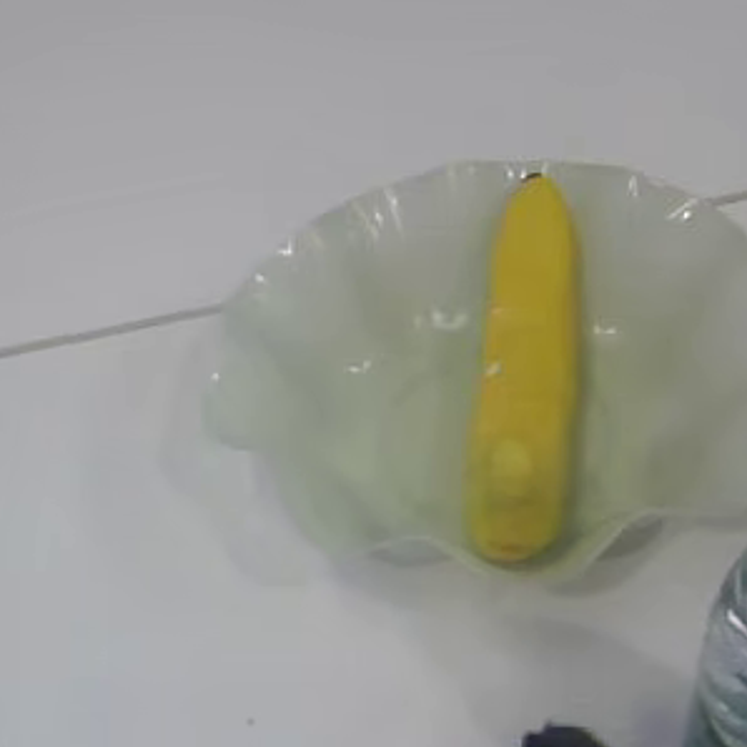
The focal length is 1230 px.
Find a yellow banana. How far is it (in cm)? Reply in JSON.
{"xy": [527, 347], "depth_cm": 47.0}
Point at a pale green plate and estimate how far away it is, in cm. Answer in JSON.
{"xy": [349, 357], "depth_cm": 52.4}
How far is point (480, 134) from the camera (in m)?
0.626
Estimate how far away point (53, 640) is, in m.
0.478
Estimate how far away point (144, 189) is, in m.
0.652
